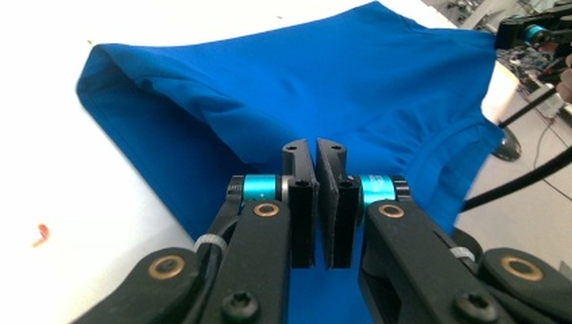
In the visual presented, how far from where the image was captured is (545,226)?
5.055 ft

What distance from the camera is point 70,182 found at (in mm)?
149

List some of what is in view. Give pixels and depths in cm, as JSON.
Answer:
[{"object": "blue cloth", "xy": [304, 81], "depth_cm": 25.0}]

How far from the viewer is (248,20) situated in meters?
0.285

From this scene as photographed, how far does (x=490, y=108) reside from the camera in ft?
1.232

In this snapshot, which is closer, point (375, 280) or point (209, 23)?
point (375, 280)

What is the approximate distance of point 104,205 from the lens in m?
0.149

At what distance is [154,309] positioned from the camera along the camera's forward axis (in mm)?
48

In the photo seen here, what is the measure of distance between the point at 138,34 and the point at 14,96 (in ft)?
0.308

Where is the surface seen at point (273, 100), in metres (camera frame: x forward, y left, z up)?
(0.225, 0.010, 0.047)

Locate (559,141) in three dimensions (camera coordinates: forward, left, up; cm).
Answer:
(208.6, -195.9, 15.1)

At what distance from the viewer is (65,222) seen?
139mm

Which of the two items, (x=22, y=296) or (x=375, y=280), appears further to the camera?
(x=22, y=296)

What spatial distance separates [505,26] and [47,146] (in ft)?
1.191

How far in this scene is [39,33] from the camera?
0.631 ft

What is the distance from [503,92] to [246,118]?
0.438 metres

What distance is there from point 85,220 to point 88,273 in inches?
1.02

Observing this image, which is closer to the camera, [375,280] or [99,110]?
[375,280]
